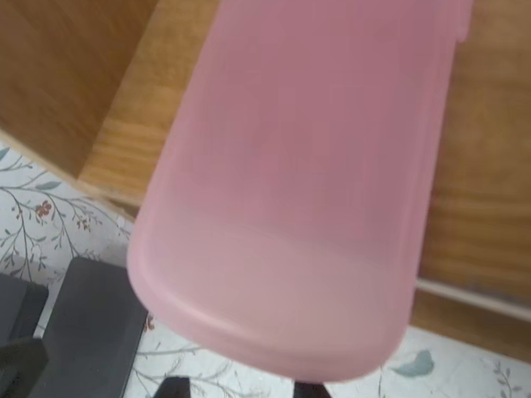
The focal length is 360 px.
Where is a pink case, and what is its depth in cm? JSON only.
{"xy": [274, 254], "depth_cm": 9.3}
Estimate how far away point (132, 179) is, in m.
0.126
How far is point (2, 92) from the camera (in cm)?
9.8
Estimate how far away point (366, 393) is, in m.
0.242
